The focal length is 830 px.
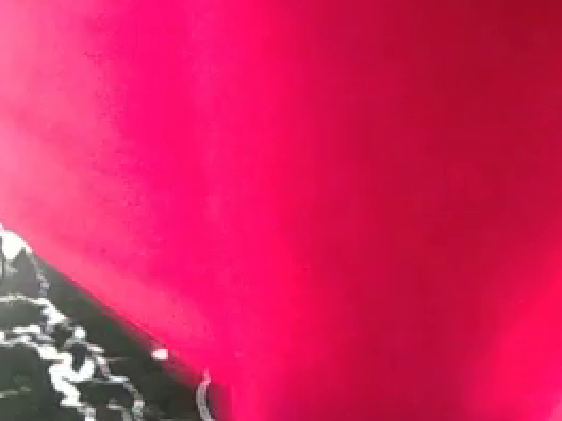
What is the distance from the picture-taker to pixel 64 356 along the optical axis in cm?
32.7

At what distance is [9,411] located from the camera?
0.319 meters

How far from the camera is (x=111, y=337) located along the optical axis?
0.330 meters

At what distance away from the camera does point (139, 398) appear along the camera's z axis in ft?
1.053
